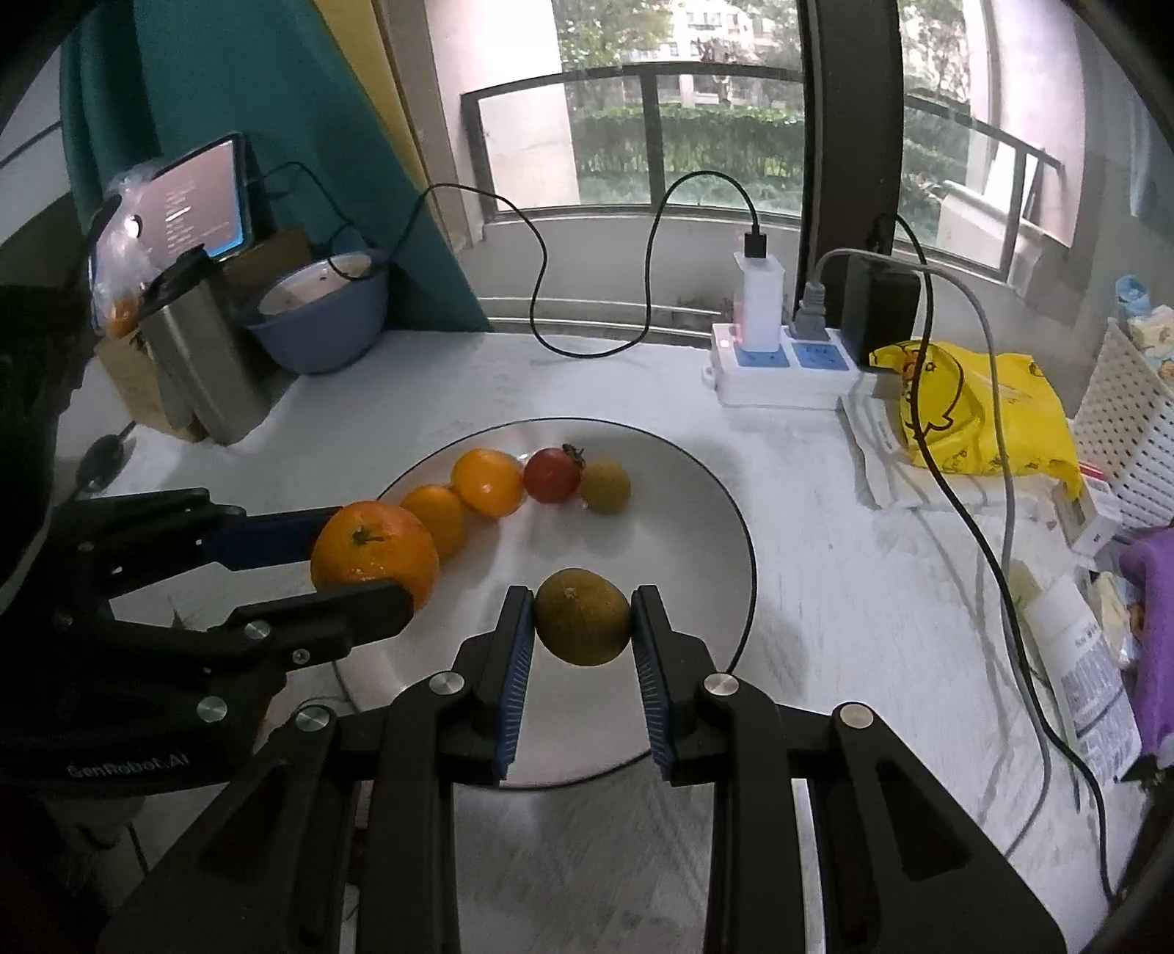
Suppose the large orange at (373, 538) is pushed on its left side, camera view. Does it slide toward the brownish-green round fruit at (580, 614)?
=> yes
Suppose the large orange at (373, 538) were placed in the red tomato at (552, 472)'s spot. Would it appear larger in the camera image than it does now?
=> no
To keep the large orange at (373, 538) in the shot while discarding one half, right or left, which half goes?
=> right
